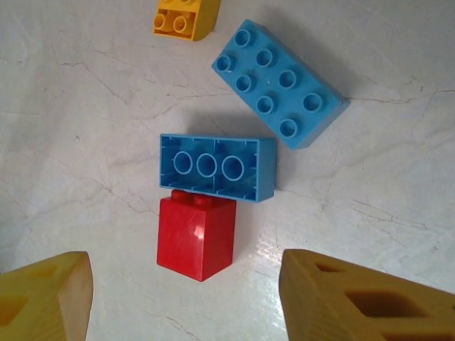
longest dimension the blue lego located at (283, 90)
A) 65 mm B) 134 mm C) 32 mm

A

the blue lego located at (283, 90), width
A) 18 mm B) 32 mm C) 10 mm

B

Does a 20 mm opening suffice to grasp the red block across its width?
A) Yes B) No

B

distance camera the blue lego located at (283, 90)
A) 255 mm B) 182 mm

B

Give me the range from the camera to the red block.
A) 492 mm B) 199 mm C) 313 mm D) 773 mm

B

